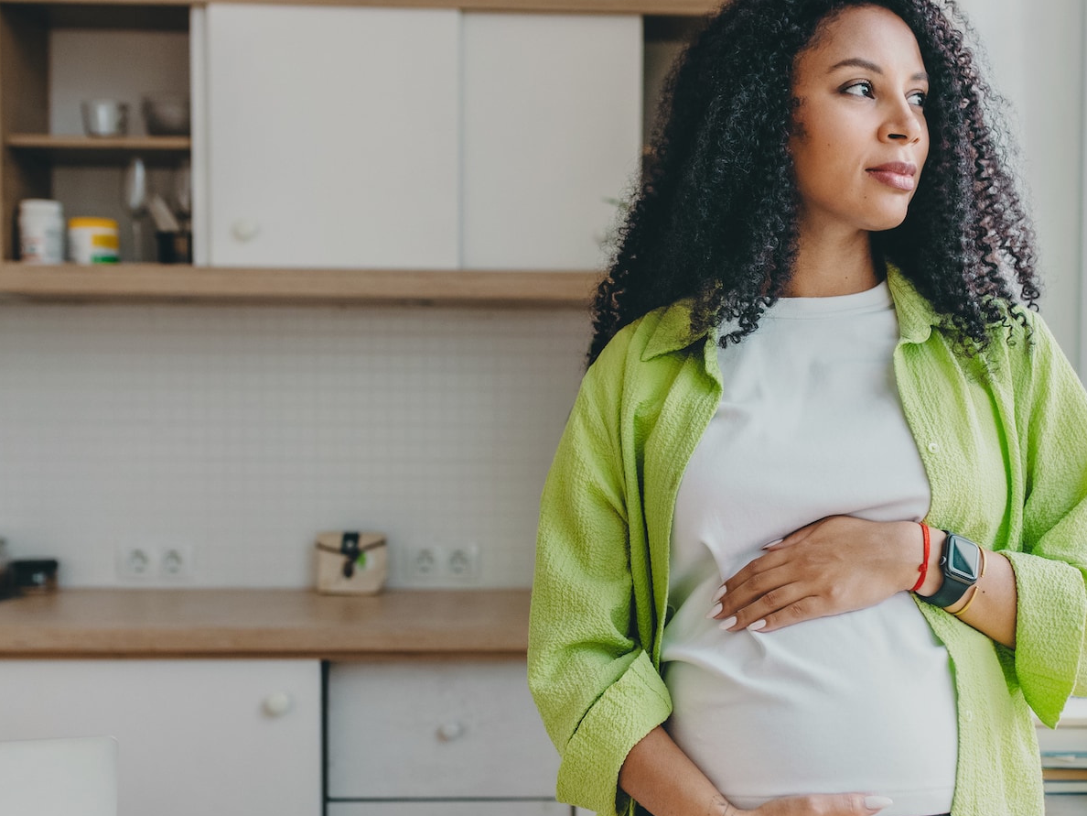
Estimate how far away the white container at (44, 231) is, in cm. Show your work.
Opposite edges: (41, 198), (41, 264)
Physical span ≈ 11.9 cm
Span in the image = 264 - 198 = 66 px
Focal length ≈ 1390 px
Depth = focal length * physical span / span in the image = 1390 * 11.9 / 66 = 250.6 cm
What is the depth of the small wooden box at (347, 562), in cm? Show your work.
Opposite edges: (316, 562), (388, 562)
Physical span ≈ 14.5 cm
Span in the image = 388 - 316 = 72 px
Depth = focal length * physical span / span in the image = 1390 * 14.5 / 72 = 279.9 cm
